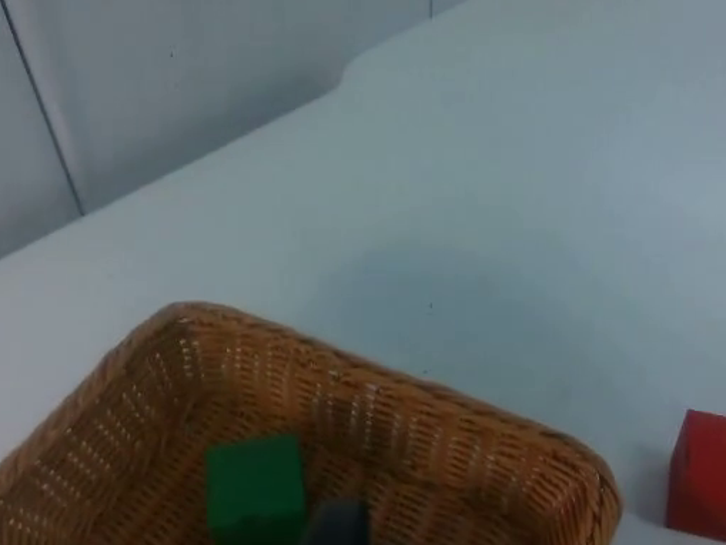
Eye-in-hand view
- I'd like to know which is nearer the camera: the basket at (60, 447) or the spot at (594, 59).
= basket at (60, 447)
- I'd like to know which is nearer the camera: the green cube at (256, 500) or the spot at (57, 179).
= green cube at (256, 500)
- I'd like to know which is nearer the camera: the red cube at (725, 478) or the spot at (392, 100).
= red cube at (725, 478)
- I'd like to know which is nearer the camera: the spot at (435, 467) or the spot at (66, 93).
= spot at (435, 467)
